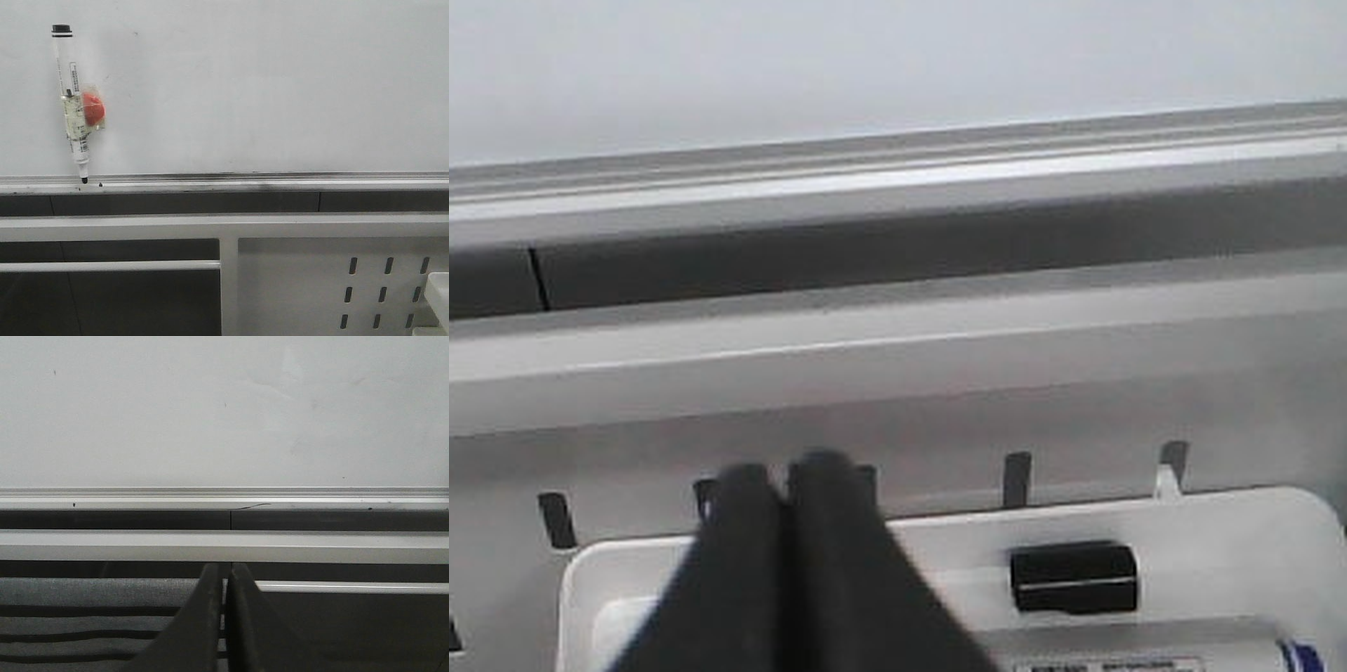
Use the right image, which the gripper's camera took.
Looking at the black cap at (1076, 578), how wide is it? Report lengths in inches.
Approx. 0.7 in
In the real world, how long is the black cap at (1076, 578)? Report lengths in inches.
Approx. 1.3 in
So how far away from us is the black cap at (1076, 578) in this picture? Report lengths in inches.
Approx. 13.1 in
